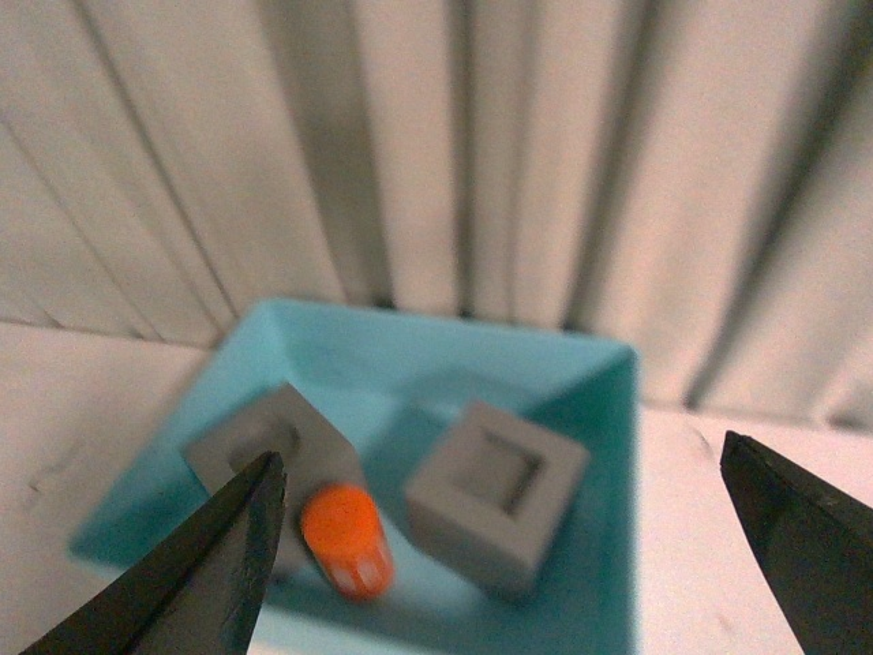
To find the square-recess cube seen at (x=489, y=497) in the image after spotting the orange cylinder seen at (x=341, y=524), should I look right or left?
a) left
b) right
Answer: b)
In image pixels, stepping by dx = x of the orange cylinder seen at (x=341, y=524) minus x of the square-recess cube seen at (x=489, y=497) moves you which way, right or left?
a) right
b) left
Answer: b)
